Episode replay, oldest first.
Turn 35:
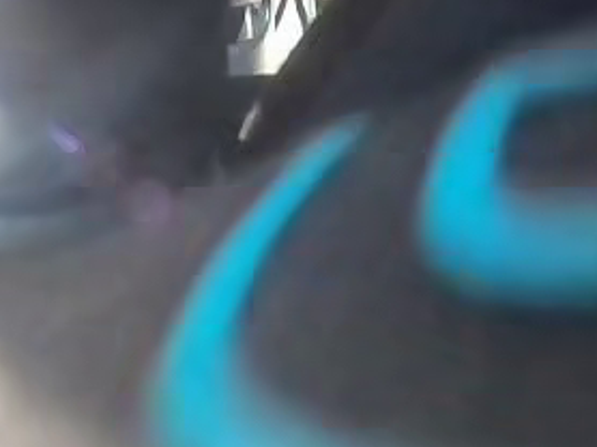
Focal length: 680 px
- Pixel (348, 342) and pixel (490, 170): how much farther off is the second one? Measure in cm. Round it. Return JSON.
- {"estimate_cm": 2}
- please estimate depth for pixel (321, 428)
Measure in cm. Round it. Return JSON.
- {"estimate_cm": 5}
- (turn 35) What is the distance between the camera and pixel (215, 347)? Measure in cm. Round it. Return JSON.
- {"estimate_cm": 5}
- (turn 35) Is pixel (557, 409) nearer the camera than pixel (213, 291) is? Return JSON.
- {"estimate": true}
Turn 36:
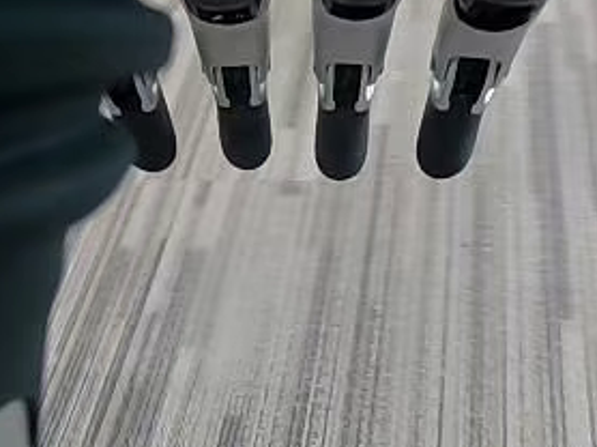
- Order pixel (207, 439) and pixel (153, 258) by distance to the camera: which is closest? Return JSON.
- {"estimate": "pixel (207, 439)"}
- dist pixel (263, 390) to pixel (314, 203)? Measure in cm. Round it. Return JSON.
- {"estimate_cm": 24}
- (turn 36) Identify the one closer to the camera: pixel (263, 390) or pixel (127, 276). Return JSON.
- {"estimate": "pixel (263, 390)"}
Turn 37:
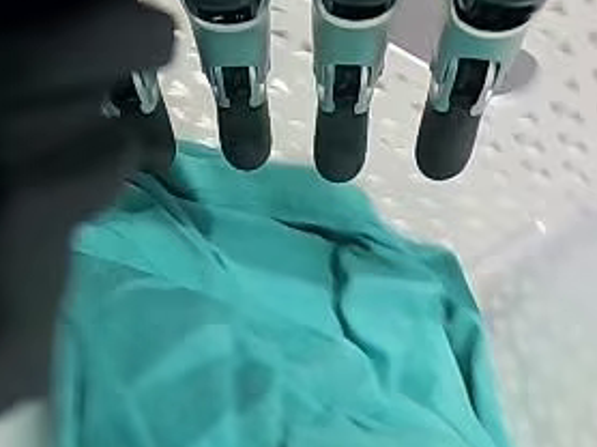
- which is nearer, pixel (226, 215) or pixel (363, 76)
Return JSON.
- {"estimate": "pixel (363, 76)"}
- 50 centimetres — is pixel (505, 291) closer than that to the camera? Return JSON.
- {"estimate": true}
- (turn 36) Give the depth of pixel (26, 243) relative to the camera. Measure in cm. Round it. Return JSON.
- {"estimate_cm": 5}
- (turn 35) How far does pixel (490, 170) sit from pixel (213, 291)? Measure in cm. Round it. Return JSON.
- {"estimate_cm": 3}
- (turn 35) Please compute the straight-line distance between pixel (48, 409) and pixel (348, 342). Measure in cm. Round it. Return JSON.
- {"estimate_cm": 3}
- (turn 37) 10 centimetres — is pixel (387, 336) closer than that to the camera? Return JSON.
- {"estimate": false}
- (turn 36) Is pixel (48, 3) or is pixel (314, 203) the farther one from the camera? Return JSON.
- {"estimate": "pixel (314, 203)"}
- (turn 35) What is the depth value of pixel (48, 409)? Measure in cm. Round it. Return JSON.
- {"estimate_cm": 6}
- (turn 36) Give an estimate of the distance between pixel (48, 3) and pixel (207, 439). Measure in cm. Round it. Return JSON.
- {"estimate_cm": 61}
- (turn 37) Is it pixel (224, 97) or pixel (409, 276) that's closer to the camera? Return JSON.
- {"estimate": "pixel (224, 97)"}
